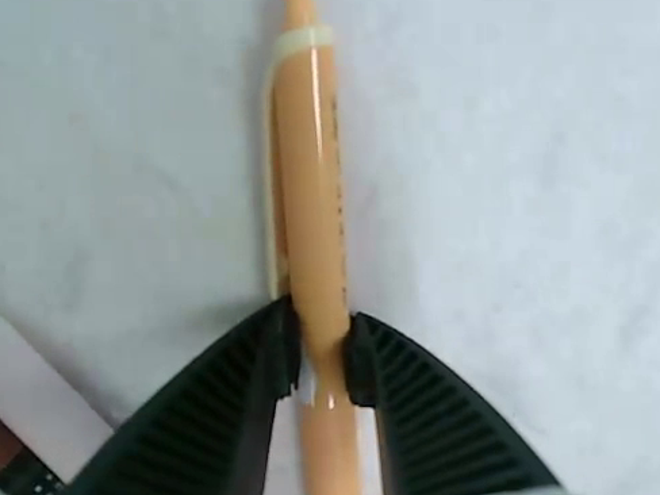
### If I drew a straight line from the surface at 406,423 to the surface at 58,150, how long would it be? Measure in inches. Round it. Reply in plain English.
The 3D distance between the surface at 406,423 and the surface at 58,150 comes to 3 inches.

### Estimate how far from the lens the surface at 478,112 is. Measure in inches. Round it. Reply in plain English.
The camera sees the surface at 478,112 at a depth of 5 inches.

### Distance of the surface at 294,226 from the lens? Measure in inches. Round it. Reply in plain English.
The distance between the lens and the surface at 294,226 is 5 inches.

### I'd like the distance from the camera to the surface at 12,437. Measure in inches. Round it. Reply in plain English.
The surface at 12,437 appears at a camera distance of 5 inches.

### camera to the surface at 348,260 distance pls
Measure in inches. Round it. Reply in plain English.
The camera sees the surface at 348,260 at a depth of 5 inches.

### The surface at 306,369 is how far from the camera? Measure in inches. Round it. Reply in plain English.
From where the picture was taken, the surface at 306,369 is about 5 inches away.

